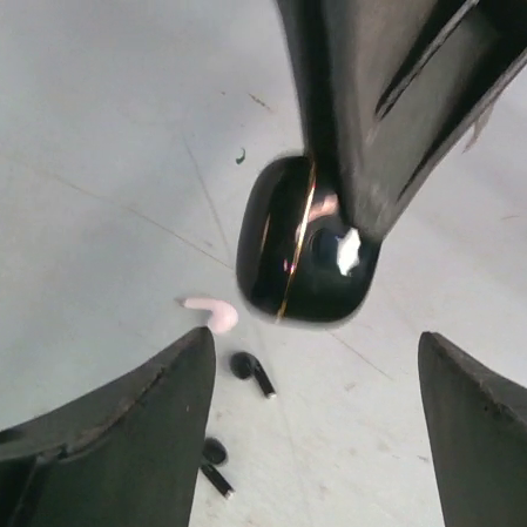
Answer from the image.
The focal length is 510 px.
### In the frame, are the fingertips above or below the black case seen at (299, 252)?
below

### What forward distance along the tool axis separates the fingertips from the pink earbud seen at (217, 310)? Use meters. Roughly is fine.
roughly 0.09 m

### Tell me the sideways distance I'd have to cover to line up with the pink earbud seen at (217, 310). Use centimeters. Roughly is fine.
left 5 cm

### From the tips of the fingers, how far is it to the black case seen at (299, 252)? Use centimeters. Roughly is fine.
roughly 3 cm

